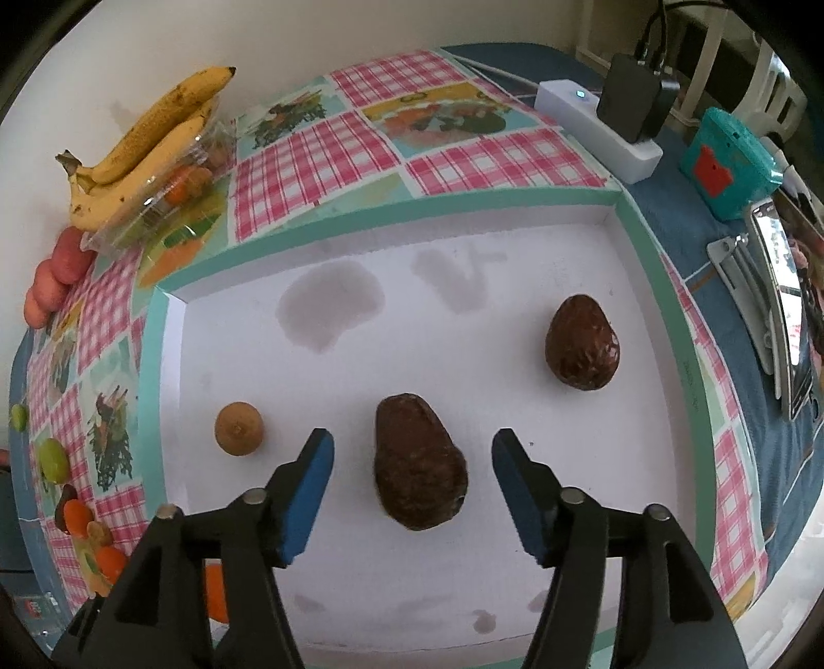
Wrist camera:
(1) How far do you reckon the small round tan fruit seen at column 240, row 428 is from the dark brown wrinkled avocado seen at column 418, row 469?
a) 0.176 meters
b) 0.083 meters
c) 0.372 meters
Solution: b)
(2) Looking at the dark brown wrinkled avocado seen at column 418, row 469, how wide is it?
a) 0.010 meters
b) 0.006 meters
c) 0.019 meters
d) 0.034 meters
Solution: d)
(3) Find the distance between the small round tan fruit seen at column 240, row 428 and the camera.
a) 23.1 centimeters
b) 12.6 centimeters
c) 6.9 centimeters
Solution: b)
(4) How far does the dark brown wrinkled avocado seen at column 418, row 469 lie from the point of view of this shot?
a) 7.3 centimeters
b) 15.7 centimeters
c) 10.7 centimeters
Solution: c)
